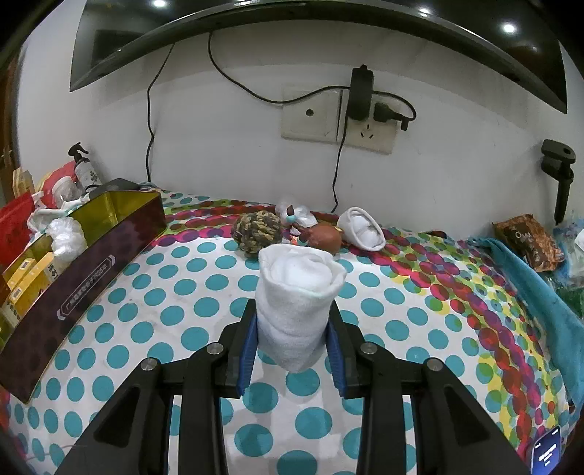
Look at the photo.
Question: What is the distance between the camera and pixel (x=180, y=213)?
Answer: 341 mm

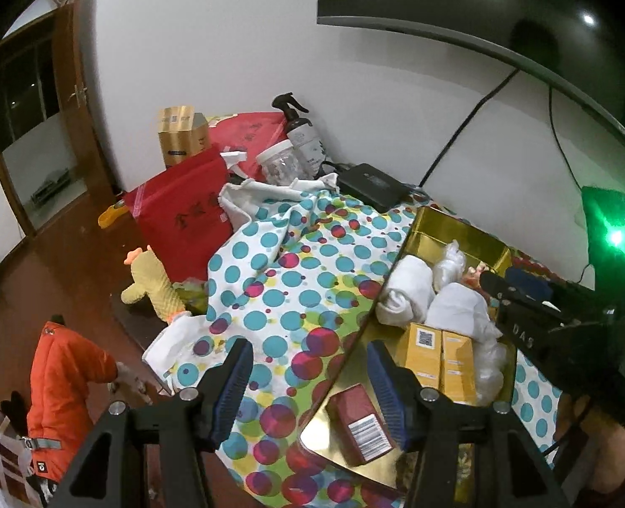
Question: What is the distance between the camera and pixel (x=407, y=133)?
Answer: 405 mm

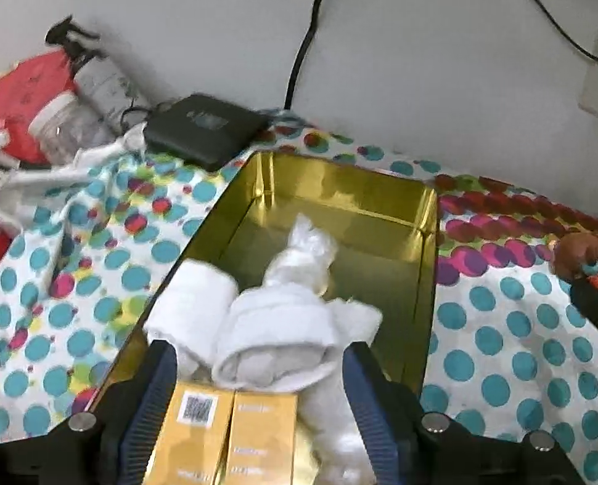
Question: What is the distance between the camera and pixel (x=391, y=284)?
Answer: 277 mm

